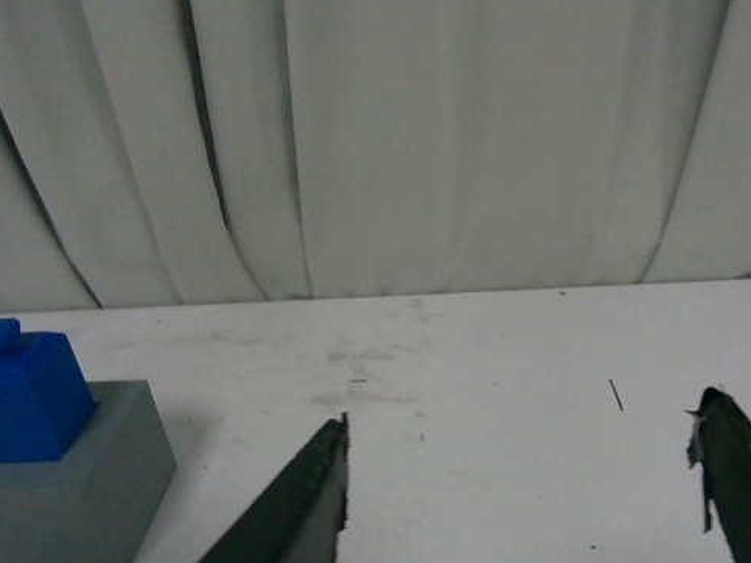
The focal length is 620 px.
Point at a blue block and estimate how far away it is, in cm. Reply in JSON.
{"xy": [19, 400], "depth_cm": 31.8}
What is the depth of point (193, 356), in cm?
55.5
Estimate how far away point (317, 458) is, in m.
0.087
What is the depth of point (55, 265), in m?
0.584
